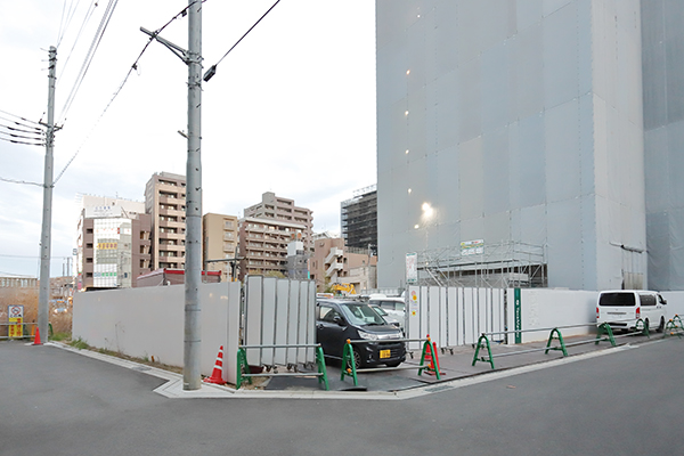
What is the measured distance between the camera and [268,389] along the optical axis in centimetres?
925

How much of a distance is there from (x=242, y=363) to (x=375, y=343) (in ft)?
9.99

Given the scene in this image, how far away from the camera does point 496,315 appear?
17328 mm

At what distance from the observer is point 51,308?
102ft

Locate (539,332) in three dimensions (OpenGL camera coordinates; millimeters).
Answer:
(7929, -4181, -19062)

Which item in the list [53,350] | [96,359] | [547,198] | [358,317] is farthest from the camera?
[547,198]

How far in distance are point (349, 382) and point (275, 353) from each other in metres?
1.68

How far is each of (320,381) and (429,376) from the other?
8.34 ft

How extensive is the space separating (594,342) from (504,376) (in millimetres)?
9659

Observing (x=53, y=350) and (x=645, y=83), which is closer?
(x=53, y=350)

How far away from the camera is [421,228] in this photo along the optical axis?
35875 mm

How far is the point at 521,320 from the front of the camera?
1830cm

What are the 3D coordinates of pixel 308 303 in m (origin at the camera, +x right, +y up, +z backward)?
(-0.77, -1.73, -10.88)

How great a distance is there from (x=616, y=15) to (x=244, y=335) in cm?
3114

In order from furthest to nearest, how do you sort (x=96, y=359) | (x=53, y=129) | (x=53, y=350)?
(x=53, y=129), (x=53, y=350), (x=96, y=359)

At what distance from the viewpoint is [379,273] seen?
39312 mm

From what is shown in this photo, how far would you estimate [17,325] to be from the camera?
22.6m

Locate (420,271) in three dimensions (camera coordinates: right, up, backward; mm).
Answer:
(5835, -3279, -35531)

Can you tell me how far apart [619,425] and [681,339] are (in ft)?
53.0

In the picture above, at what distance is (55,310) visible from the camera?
2720 cm

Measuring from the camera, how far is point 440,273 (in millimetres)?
33312

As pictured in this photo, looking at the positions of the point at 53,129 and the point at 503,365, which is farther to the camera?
the point at 53,129
